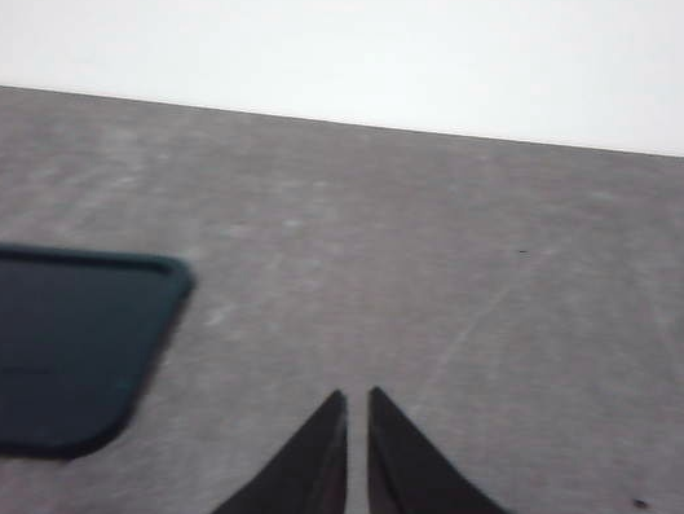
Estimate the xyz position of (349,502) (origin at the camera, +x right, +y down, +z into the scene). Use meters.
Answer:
(0.003, 0.105, 0.248)

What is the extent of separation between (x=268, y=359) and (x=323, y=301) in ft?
0.222

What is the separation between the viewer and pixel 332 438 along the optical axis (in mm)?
98

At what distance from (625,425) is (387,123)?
1.560ft

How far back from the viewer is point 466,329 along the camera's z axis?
36.5 centimetres

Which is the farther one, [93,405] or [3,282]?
[3,282]

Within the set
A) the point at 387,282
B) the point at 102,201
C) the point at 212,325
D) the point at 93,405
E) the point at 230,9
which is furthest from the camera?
the point at 230,9

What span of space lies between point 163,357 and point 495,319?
0.207 m

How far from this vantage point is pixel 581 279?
43.6cm

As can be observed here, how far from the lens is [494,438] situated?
288mm

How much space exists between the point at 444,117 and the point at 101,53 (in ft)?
1.308

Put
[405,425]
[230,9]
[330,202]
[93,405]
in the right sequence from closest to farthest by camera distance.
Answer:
[405,425] → [93,405] → [330,202] → [230,9]

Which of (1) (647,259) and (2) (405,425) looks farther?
(1) (647,259)

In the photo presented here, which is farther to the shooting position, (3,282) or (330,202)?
(330,202)

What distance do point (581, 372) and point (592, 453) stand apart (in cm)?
6.4

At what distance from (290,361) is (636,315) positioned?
0.244m

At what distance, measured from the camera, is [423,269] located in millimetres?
426

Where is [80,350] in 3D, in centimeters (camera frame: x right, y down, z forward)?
(-13.7, 4.9, 31.1)

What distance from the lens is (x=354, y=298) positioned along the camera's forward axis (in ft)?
1.262

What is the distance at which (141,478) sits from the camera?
249 mm

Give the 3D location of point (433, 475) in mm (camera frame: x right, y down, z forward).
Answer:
(14, 32, 85)

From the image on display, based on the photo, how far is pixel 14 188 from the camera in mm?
476

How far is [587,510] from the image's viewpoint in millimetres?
255
